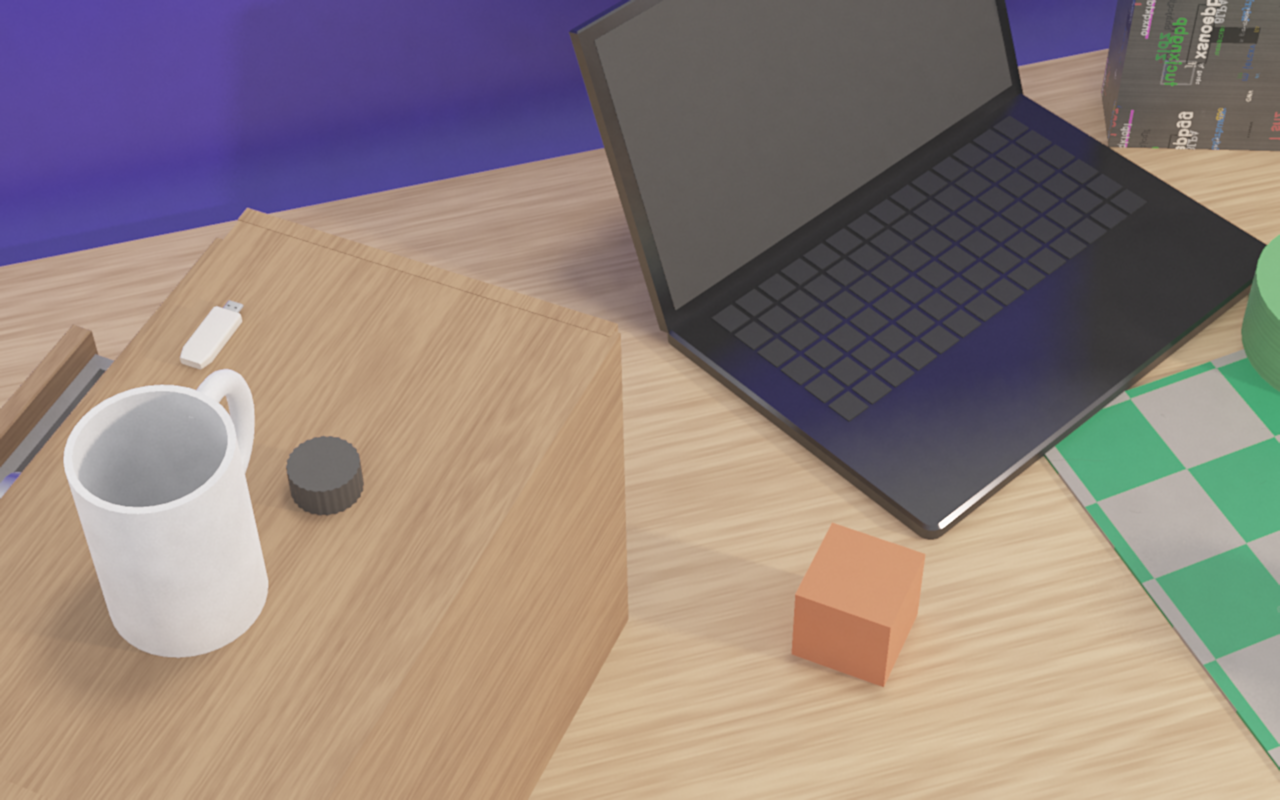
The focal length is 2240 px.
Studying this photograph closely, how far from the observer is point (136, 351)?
101.7cm

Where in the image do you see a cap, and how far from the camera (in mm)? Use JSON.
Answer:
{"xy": [325, 475], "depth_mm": 944}

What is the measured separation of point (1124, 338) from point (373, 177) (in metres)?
0.489

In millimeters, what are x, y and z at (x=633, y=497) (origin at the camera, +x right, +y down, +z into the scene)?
(-4, 54, 1237)

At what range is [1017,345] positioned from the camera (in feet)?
4.247

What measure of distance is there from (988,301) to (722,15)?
230 millimetres

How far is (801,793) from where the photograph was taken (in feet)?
3.633

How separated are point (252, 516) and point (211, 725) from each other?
83 millimetres

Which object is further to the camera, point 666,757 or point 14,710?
point 666,757

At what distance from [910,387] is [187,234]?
457 millimetres

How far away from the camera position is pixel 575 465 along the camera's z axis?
101.7 cm

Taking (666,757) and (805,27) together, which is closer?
(666,757)

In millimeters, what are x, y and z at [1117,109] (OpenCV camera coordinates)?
(299, -182, 1403)

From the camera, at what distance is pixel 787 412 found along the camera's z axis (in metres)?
1.262

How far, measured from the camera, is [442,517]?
949 millimetres

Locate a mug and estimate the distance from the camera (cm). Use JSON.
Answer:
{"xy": [188, 544], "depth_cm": 85.4}

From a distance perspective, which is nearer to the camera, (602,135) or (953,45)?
(602,135)

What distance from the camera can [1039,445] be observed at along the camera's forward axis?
124.3 centimetres

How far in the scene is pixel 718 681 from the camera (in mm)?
1153
